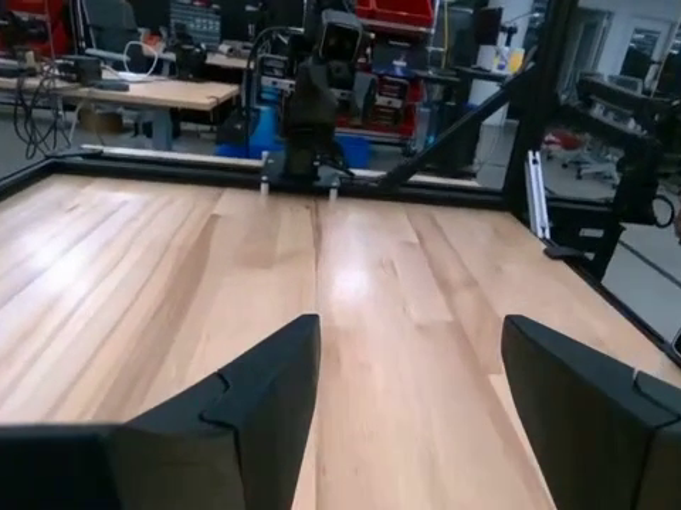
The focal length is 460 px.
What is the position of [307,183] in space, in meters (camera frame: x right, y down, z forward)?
(-0.052, -0.114, 0.740)

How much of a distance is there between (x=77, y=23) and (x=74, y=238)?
3.475 metres

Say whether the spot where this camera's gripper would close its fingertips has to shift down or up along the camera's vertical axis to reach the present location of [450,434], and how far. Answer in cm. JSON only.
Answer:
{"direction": "down", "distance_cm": 10.2}

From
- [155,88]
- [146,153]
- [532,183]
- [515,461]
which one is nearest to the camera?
[515,461]

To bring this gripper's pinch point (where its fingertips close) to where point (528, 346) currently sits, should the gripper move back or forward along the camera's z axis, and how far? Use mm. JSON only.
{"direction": "back", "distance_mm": 20}

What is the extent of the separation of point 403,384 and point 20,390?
0.847ft

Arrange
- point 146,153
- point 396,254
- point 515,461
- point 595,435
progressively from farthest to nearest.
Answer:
point 146,153 → point 396,254 → point 515,461 → point 595,435

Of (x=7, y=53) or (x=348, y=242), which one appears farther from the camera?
(x=7, y=53)

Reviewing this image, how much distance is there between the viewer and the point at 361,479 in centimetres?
26.9

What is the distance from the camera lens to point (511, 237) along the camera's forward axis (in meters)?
0.675

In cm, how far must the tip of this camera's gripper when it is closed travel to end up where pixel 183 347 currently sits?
29.4

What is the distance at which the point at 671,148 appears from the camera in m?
0.708

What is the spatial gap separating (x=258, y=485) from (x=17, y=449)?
0.130 ft

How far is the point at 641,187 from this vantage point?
0.775 meters

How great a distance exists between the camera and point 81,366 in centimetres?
33.4

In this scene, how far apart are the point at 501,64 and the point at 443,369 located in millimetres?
4723

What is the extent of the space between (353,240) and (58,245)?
1.076 feet

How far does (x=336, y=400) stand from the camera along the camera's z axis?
32.7cm

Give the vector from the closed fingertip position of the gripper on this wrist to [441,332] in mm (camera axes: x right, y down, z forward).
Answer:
(76, 52, 310)

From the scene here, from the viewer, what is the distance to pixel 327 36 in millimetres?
530

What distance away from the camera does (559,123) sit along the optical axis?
76.9 cm

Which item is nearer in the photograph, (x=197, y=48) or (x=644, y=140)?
(x=644, y=140)

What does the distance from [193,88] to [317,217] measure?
1969 mm

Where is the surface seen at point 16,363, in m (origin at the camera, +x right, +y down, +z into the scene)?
(-0.223, 0.075, 0.330)

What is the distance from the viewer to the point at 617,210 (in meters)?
0.798

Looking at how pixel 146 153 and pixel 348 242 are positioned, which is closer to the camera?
pixel 348 242

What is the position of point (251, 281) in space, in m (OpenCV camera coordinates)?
(-0.088, 0.027, 0.471)
